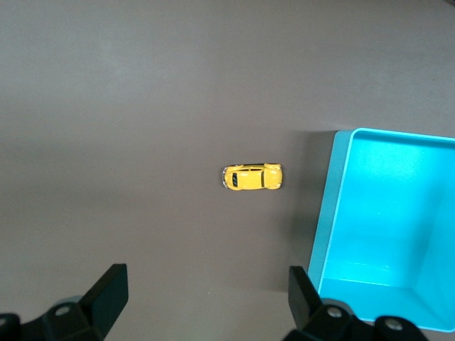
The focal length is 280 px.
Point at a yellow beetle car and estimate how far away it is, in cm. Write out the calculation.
Pixel: (254, 175)
Opposite edges: (222, 177), (281, 176)
Size in pixels = √((281 - 222)² + (177 - 176)²) = 59 px
Actual size ≈ 10.9 cm
Depth = focal length · actual size / size in pixels = 280 · 10.9 / 59 = 51.7 cm
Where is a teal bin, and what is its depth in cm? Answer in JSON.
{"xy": [382, 256], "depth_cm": 54.3}
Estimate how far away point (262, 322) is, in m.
0.593
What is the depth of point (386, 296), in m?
0.520
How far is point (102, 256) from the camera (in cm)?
57.9
